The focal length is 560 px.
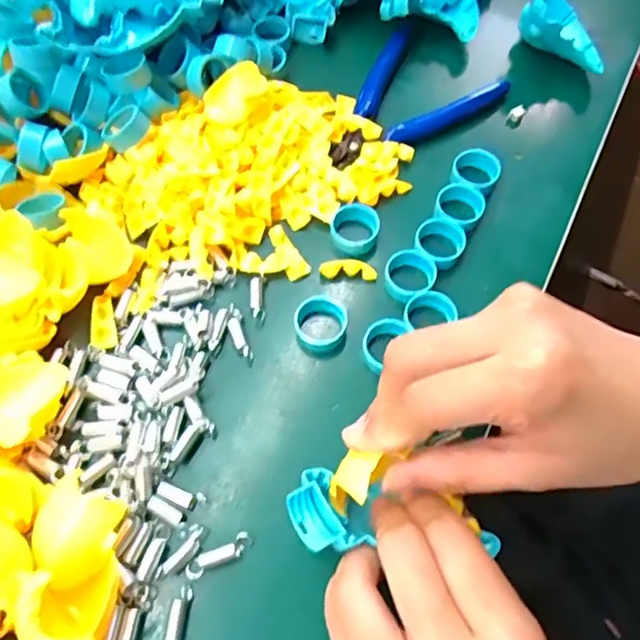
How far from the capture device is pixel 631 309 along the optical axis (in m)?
0.524

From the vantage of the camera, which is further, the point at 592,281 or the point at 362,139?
the point at 592,281

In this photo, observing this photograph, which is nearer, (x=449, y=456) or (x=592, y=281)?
(x=449, y=456)

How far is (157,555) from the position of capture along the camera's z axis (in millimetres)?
235

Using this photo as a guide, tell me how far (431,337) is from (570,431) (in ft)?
0.181

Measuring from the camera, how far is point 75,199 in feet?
1.031

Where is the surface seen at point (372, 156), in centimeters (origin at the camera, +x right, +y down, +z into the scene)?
(2.9, -9.1, 31.4)

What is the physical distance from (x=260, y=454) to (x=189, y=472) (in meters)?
0.033

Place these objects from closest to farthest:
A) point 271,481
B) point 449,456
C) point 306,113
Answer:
point 449,456, point 271,481, point 306,113

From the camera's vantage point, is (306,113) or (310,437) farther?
(306,113)

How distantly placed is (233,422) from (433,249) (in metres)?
0.142

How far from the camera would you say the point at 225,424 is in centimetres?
26.5

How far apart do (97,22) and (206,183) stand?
10.9cm

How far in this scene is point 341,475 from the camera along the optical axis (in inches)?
8.61

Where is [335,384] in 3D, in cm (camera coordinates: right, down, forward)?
(0.7, 3.1, 27.2)

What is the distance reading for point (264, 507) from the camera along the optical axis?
0.814 ft

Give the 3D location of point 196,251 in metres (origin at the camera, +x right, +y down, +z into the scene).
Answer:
(-0.064, -0.036, 0.290)

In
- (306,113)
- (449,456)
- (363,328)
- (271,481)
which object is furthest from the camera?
(306,113)

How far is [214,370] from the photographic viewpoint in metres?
0.278

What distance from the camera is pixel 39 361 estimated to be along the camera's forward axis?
0.840 feet

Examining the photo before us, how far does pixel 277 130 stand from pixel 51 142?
0.397 feet

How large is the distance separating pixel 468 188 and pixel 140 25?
0.678ft

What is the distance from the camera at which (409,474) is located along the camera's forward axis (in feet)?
0.699
